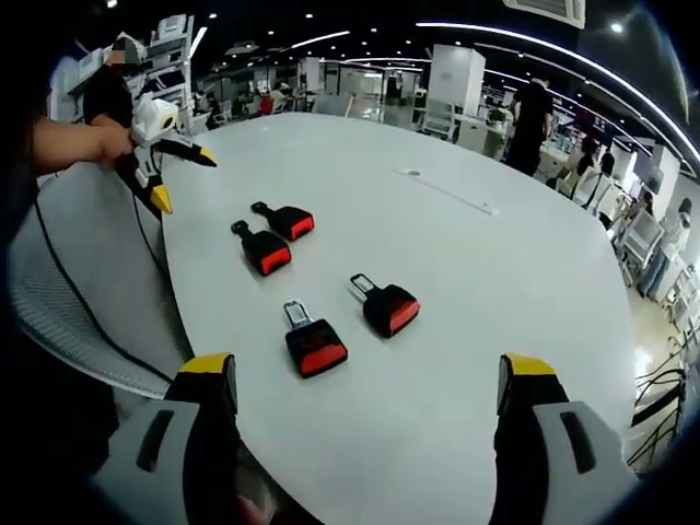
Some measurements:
camera range to the point at [259, 73]: 151.0 in.
the point at [322, 160] distance from lens: 27.2 in.
the point at [322, 160] to the point at [235, 276] dist: 20.6 in.
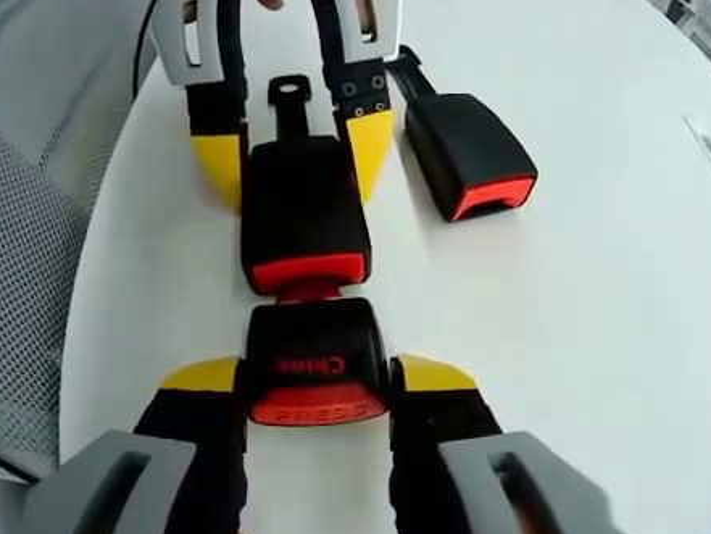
camera range to the point at [431, 239]: 6.6 in.
the point at [107, 412] distance from lens: 4.7 in.
the point at [107, 412] to the point at [315, 139] dist: 6.6 in.
